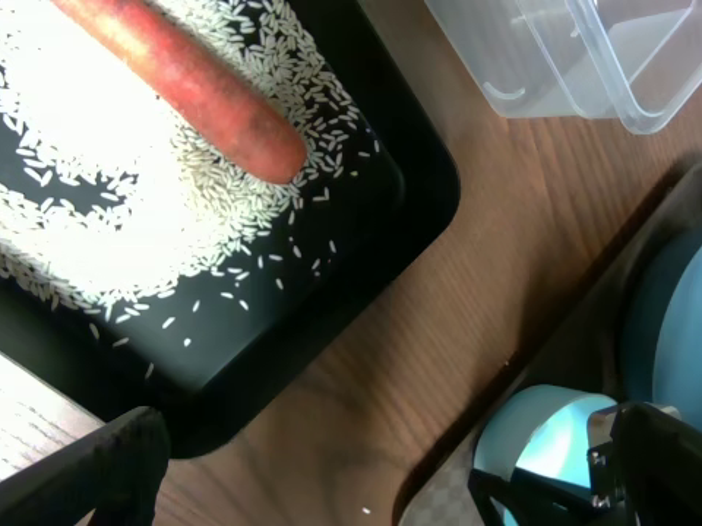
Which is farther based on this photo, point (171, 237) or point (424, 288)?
point (424, 288)

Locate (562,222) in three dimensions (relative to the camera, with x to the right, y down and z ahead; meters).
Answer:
(0.149, -0.028, 0.323)

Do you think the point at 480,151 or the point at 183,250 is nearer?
the point at 183,250

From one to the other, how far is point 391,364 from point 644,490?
20.8 centimetres

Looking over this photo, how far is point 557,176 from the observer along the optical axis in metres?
0.314

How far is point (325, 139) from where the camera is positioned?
242 mm

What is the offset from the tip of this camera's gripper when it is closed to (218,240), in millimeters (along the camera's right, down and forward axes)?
(-69, -45, 135)

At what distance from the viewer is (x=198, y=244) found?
0.226 meters

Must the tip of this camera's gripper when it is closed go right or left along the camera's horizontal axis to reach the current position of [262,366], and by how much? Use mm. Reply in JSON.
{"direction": "left", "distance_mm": 50}

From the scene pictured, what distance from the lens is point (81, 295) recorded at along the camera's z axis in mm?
212

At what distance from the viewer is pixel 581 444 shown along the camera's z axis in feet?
1.054

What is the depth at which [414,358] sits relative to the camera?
0.963 feet

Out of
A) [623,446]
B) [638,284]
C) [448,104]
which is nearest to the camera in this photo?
[623,446]

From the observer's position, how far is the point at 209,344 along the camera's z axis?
0.781 feet

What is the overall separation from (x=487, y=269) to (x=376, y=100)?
0.134 metres

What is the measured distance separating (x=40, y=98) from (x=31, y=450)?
0.150m

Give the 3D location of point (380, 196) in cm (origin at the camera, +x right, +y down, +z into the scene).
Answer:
(1.7, -3.6, 26.0)

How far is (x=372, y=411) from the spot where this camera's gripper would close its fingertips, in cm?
20.2

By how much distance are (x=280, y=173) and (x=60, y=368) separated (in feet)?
0.376

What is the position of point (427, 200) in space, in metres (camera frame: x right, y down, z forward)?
(0.041, -0.033, 0.252)

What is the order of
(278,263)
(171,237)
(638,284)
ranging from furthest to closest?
1. (638,284)
2. (278,263)
3. (171,237)

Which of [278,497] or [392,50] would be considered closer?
[392,50]

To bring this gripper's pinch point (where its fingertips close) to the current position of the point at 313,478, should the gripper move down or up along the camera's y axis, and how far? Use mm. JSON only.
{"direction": "down", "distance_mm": 93}

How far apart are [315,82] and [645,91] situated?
16.0 centimetres

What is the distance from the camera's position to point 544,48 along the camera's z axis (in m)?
0.207

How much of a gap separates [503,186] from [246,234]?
0.539 feet

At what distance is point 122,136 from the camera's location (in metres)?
0.206
